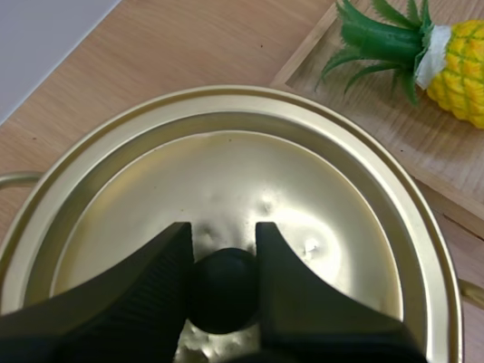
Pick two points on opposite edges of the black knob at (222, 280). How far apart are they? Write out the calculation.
Real span ≈ 2.6 cm
Edge pixels: (222, 249), (222, 333)
Span in pixels = 333 - 249 = 84 px
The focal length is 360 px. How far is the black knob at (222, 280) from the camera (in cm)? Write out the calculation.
Depth = focal length * real span / span in pixels = 360 * 2.6 / 84 = 11.1 cm
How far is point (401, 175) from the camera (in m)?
0.140
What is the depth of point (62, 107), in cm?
25.1
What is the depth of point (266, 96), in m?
0.151
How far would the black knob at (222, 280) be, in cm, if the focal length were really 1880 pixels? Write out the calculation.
Depth = focal length * real span / span in pixels = 1880 * 2.6 / 84 = 58.2 cm
